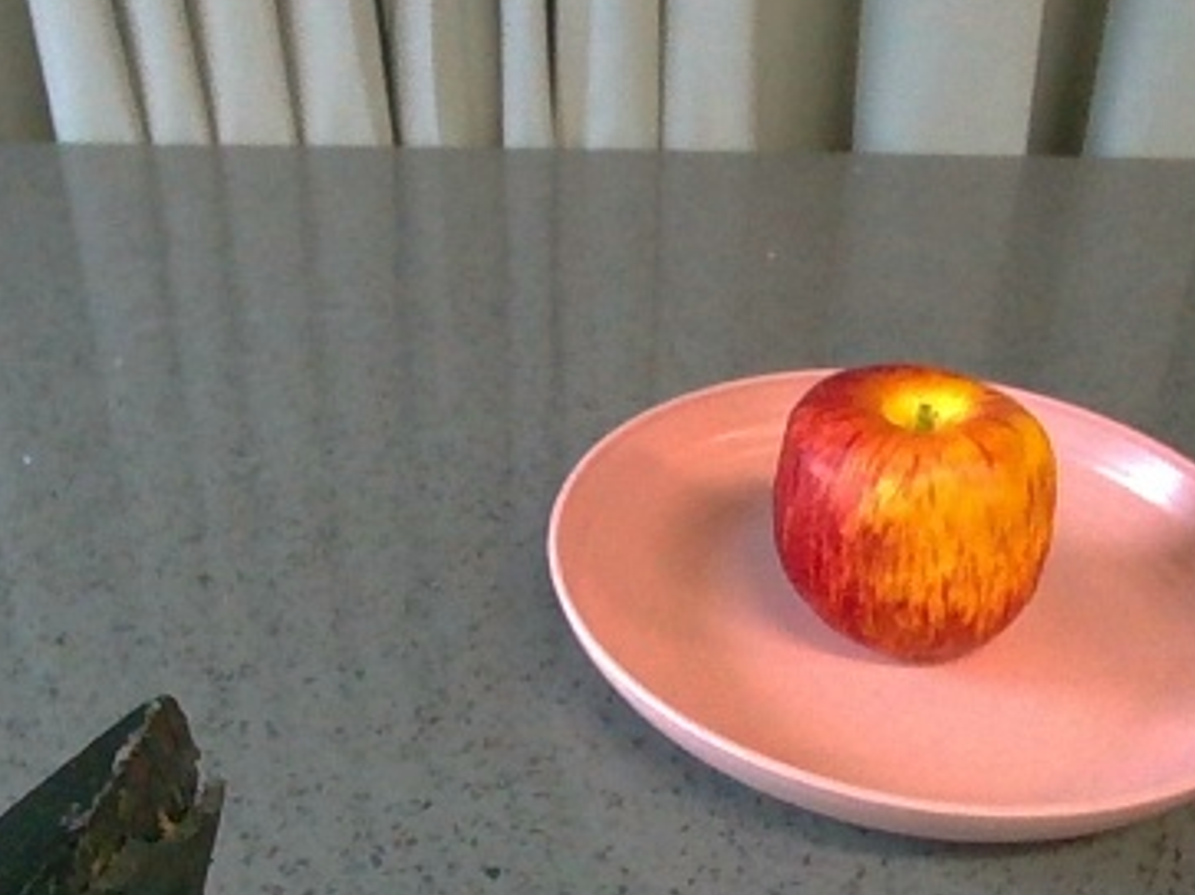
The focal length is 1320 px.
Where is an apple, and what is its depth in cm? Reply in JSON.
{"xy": [913, 495], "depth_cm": 30.5}
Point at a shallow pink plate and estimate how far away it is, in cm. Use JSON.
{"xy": [1163, 659], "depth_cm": 33.6}
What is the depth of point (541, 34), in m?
0.708
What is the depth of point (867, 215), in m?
0.658
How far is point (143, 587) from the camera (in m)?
0.374
